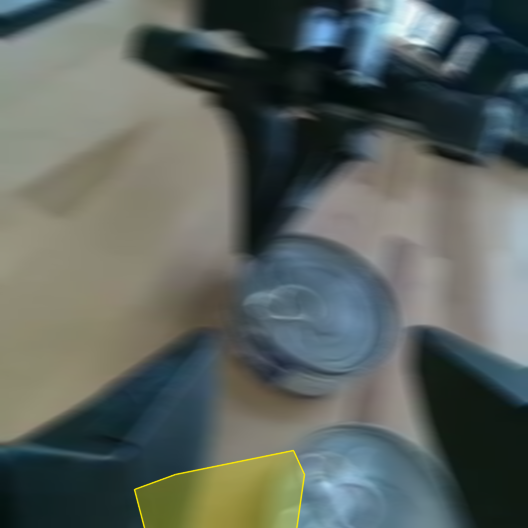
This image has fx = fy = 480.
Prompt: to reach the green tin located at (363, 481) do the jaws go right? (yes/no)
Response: Yes

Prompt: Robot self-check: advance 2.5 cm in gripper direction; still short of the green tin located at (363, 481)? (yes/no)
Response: Yes

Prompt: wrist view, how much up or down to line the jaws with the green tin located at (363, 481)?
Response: Roughly 9.3 cm down.

